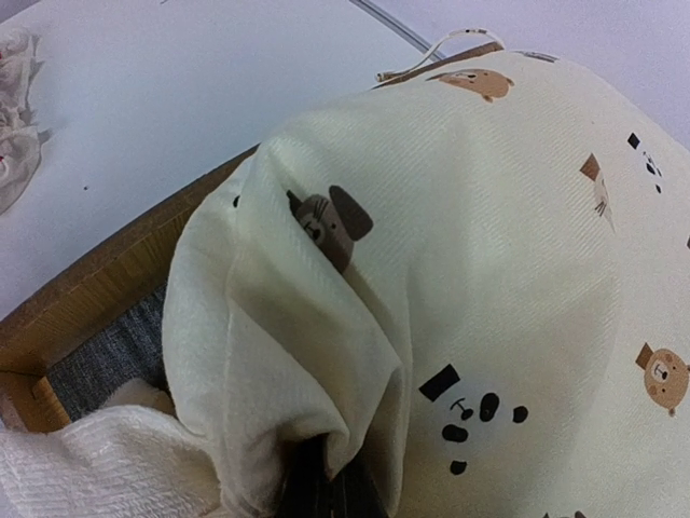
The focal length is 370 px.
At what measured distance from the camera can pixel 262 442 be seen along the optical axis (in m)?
0.070

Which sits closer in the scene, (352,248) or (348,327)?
(348,327)

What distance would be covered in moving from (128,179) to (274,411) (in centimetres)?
23.7

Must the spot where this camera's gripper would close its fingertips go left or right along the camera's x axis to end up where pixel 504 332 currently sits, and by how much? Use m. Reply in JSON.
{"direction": "right", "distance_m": 0.063}

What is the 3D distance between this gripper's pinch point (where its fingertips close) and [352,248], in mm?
60

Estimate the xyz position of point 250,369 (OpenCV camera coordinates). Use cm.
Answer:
(-1.8, 2.3, 7.4)

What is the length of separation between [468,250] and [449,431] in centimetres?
6.6

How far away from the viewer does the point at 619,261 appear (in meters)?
0.129

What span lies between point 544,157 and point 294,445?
141 millimetres

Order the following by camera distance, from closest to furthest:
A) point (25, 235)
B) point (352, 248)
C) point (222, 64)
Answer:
point (352, 248), point (25, 235), point (222, 64)

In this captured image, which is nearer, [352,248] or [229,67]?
[352,248]

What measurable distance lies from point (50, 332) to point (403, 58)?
40.3 centimetres

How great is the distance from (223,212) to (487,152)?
0.331 feet

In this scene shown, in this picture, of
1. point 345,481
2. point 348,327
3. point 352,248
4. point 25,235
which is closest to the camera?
point 345,481

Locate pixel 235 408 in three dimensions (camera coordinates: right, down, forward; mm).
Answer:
(-21, 30, 69)

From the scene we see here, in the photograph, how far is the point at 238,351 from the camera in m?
0.076

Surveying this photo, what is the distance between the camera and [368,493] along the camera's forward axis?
0.064 meters

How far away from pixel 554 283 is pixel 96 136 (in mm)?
323

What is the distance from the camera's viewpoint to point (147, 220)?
0.431 feet

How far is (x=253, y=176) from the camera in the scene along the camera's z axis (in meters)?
0.115

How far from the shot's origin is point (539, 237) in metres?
0.129

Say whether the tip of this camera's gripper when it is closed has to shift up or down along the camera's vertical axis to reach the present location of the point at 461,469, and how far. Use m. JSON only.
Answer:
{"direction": "down", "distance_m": 0.024}

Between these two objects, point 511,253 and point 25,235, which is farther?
point 25,235

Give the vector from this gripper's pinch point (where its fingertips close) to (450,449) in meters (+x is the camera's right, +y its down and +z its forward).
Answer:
(0.041, 0.016, 0.023)

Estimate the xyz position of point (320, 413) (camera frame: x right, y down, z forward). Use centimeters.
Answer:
(-0.4, 3.3, 7.6)

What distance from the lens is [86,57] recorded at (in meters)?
0.272

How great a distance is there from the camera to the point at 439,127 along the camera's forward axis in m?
0.132
